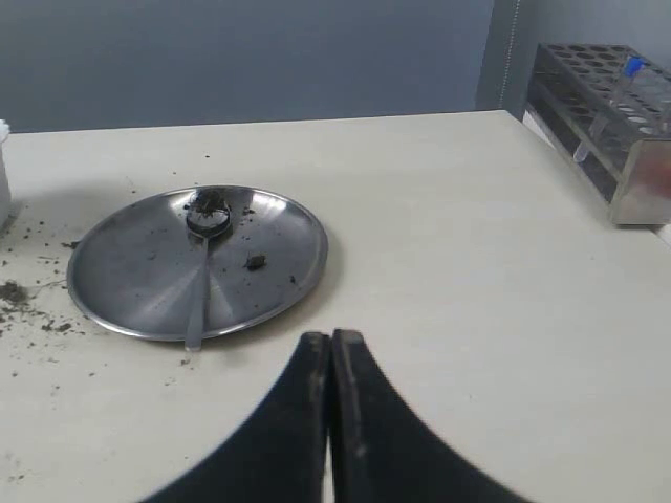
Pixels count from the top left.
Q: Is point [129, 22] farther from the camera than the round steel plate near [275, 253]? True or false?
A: true
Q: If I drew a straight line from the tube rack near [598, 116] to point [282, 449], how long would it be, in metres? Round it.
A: 0.53
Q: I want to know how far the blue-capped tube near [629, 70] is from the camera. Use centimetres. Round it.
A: 49
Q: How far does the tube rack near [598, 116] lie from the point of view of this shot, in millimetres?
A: 510
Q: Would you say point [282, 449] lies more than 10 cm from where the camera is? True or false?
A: false
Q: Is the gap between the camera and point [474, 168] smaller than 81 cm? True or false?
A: true
